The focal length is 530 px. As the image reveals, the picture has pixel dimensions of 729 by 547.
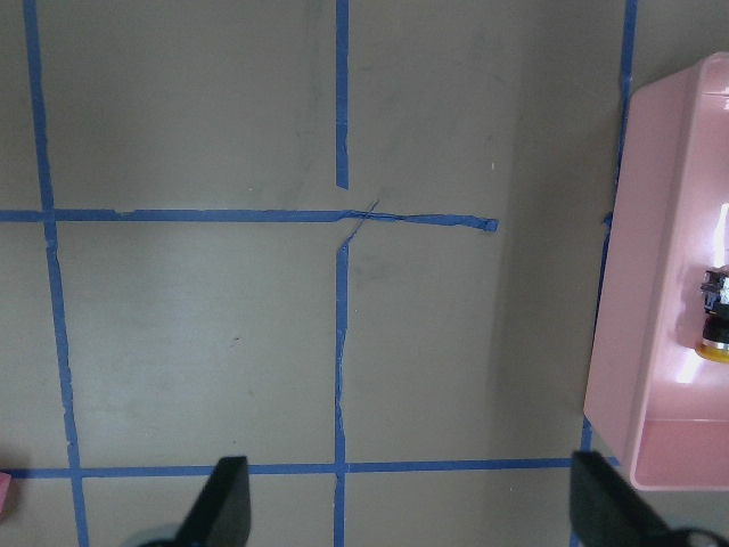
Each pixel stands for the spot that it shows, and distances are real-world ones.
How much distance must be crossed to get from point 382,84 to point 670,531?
386 mm

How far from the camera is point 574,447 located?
0.506 m

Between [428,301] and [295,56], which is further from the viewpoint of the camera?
[428,301]

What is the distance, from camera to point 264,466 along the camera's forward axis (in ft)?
1.615

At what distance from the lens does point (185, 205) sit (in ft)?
1.447

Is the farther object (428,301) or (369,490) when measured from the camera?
(369,490)

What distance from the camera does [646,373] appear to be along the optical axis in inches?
15.38

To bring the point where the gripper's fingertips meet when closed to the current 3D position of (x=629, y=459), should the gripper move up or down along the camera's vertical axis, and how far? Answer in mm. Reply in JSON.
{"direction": "down", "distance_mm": 85}

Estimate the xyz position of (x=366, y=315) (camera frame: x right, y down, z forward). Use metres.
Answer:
(0.000, 0.035, 0.469)

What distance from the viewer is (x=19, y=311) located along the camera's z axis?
45.1 centimetres

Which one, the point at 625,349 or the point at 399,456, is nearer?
the point at 625,349

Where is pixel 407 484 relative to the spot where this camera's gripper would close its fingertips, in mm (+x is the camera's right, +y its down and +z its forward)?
(27, 142, 343)

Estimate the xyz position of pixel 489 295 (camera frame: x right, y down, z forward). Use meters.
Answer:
(0.110, 0.018, 0.471)

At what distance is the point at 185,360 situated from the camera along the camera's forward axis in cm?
46.8

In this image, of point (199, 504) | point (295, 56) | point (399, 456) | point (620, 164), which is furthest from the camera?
point (399, 456)

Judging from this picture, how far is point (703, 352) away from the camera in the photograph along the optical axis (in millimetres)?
468

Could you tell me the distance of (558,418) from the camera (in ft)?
1.639

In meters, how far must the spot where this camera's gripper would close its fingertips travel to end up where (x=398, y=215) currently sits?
0.312

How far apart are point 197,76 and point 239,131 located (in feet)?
0.173

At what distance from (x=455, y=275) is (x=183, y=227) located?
236 mm

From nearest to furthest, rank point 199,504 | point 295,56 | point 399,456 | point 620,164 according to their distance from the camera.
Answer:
point 199,504, point 295,56, point 620,164, point 399,456

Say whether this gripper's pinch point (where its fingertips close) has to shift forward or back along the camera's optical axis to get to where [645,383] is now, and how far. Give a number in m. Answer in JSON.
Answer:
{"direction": "forward", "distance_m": 0.231}

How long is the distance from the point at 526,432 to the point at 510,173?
242 mm

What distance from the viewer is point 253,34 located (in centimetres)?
41.7

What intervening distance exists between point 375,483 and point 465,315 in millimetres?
183

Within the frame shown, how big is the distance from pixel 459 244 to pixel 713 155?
0.233 m

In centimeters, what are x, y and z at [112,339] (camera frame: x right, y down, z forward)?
(-22.1, 5.5, 46.0)
